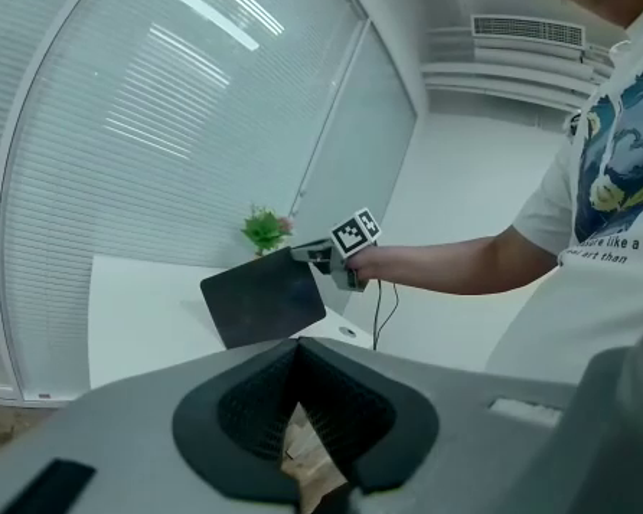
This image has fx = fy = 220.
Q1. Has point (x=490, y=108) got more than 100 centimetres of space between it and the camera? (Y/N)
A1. Y

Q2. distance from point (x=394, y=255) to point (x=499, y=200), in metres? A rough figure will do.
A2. around 2.01 metres

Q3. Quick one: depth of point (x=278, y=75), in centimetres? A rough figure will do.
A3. around 73 centimetres

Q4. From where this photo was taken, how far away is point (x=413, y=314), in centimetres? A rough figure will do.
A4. around 198 centimetres

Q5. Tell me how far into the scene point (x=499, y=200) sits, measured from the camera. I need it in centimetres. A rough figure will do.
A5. around 168 centimetres

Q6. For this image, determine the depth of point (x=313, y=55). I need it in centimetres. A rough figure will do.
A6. around 80 centimetres

